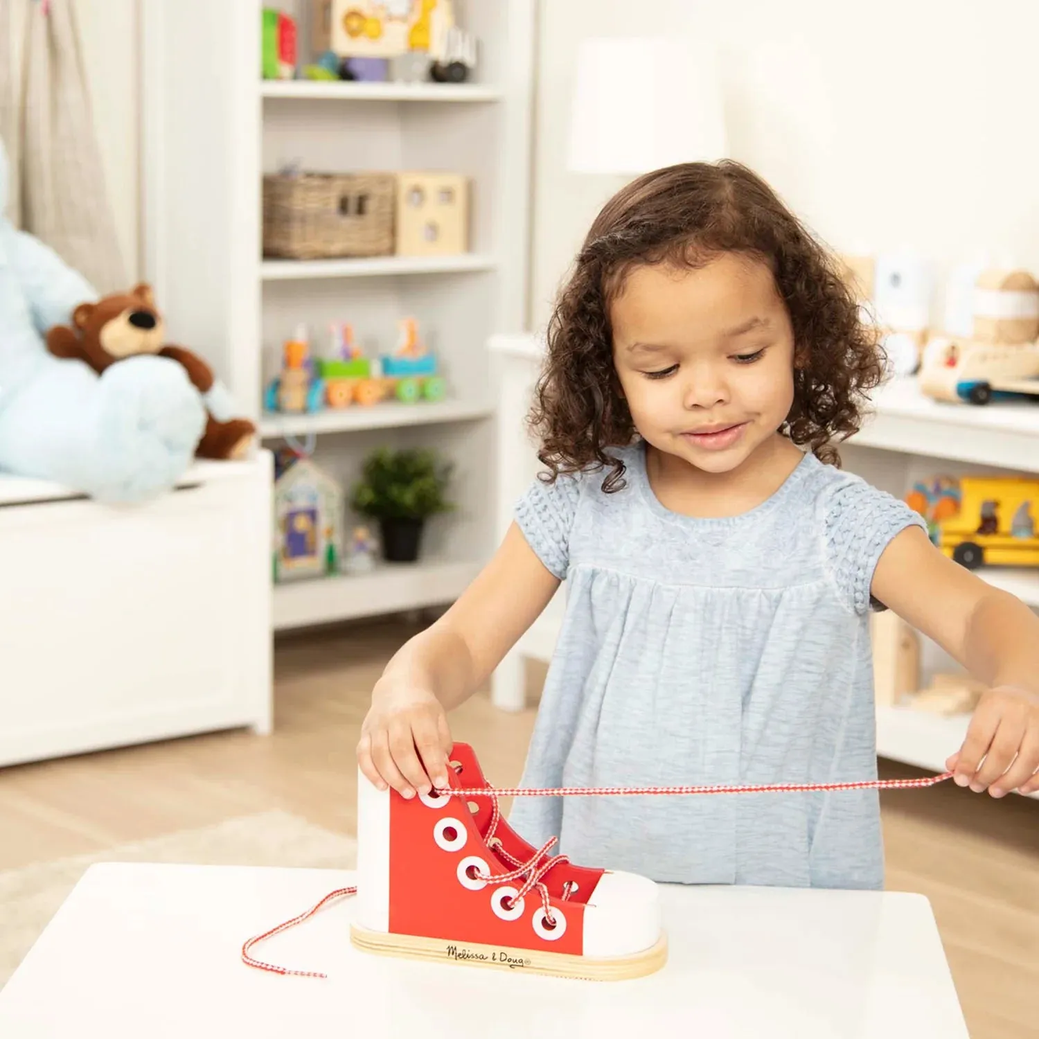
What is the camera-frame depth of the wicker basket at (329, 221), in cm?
335.2
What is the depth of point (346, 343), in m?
3.555
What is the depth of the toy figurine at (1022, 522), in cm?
259.0
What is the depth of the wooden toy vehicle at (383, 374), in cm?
362.5
